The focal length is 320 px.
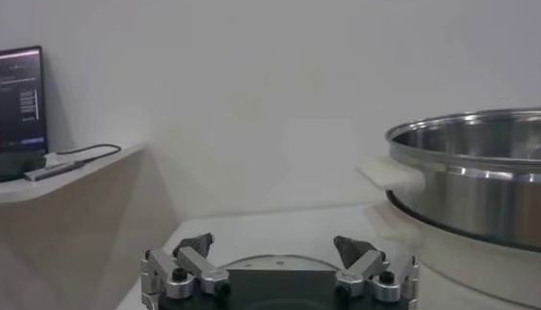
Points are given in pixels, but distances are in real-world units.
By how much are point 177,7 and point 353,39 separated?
38.7 cm

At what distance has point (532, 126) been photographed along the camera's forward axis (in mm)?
432

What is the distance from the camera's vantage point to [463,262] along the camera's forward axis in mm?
292

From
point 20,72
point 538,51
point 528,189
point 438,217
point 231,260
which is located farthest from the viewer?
point 20,72

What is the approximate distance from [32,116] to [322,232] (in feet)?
2.304

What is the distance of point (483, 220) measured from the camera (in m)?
0.267

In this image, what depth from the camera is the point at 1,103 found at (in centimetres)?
71.6

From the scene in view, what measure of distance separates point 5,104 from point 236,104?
21.39 inches

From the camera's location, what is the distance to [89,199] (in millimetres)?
793

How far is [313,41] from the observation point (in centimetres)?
67.9

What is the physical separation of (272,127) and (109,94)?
0.397m

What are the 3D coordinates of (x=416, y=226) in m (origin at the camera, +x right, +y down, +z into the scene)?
(0.153, 0.076, 0.332)

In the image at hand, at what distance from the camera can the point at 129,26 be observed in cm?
70.5

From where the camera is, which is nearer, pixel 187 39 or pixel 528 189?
pixel 528 189

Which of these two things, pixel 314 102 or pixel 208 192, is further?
pixel 208 192

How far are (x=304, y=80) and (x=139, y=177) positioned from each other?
0.463m

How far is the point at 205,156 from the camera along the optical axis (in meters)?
0.744

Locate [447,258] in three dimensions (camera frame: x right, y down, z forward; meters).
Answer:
(0.173, 0.101, 0.306)

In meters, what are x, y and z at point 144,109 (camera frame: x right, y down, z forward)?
(-0.297, -0.108, 0.737)

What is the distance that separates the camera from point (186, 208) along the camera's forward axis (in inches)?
30.44

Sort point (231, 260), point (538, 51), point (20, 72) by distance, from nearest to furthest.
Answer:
point (231, 260)
point (538, 51)
point (20, 72)

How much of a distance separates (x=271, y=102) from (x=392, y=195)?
392 mm
